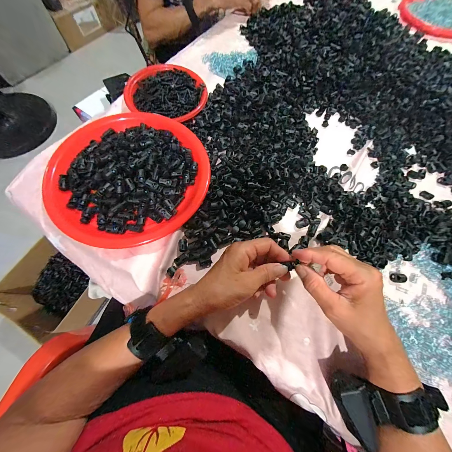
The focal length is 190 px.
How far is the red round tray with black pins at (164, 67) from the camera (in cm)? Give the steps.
Endpoints: (126, 83), (207, 100)
Physical size ≈ 17.0 cm
Size in the image = √((207 − 126)² + (100 − 83)²) = 83 px
Depth = focal length × physical size ÷ size in the image = 190 × 17.0 ÷ 83 = 38.9 cm
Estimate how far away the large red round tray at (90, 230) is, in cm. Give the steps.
Endpoints: (42, 182), (210, 182)
Physical size ≈ 27.6 cm
Size in the image = 210 − 42 = 168 px
Depth = focal length × physical size ÷ size in the image = 190 × 27.6 ÷ 168 = 31.2 cm
